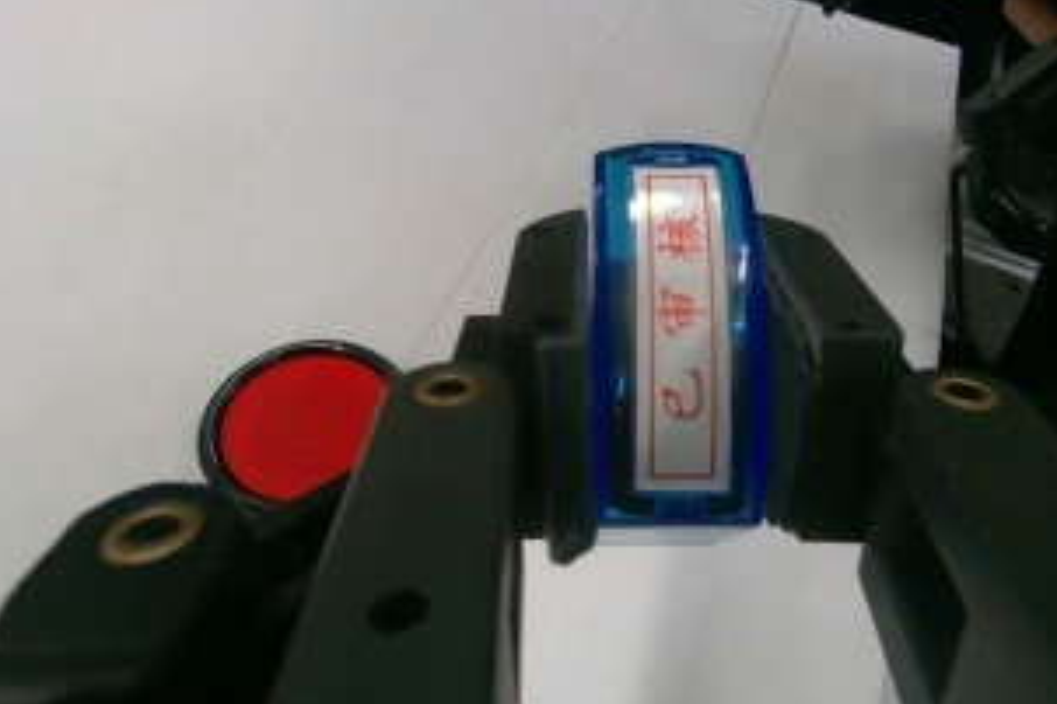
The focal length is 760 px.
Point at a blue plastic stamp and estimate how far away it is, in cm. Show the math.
Location: (680, 397)
Endpoints: (680, 145), (680, 523)
Apparent size = 523 - 145 = 378 px
Real size ≈ 5.3 cm
Distance from the camera = focal length * real size / apparent size = 760 * 5.3 / 378 = 10.7 cm
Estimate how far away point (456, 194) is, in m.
0.339
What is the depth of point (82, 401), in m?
0.253
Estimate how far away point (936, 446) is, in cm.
7.2
